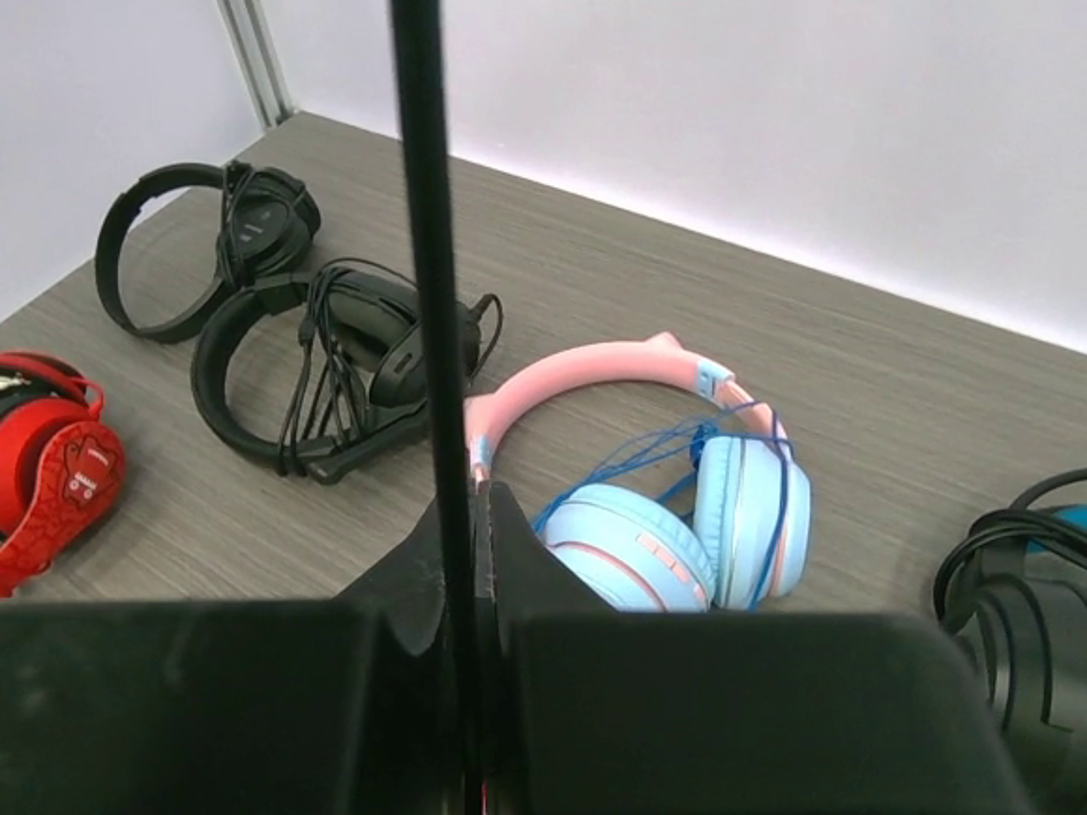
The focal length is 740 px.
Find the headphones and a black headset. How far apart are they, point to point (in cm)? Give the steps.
Headphones: at (40, 465), depth ~ 40.5 cm
Black headset: at (268, 207), depth ~ 56.0 cm
Difference in the image plane ~ 20.5 cm
Depth difference = 56.0 - 40.5 = 15.5 cm
Distance = sqrt(difference in the image plane**2 + depth difference**2) = sqrt(20.5**2 + 15.5**2) = 25.7 cm
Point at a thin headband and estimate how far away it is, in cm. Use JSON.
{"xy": [656, 360], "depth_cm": 47.6}
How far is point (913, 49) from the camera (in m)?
0.432
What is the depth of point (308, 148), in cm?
72.3
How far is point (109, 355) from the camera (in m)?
0.563
